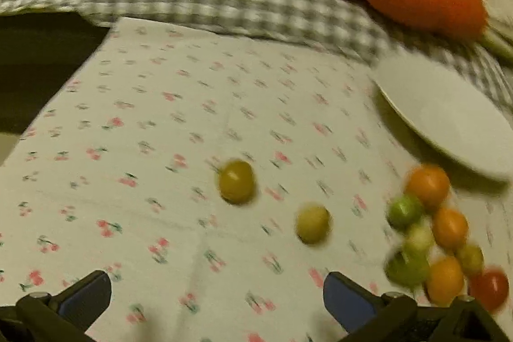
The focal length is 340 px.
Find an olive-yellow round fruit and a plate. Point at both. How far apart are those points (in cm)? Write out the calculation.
Olive-yellow round fruit: at (236, 178), depth ≈ 23.7 cm
Plate: at (436, 101), depth ≈ 35.2 cm
Offset across the image ≈ 28.8 cm
Depth offset = 35.2 - 23.7 = 11.5 cm
Straight-line distance = √(offset across the image² + depth offset²) = √(28.8² + 11.5²) = 31.0 cm
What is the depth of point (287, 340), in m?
0.188
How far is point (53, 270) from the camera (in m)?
0.202
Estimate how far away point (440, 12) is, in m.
0.338
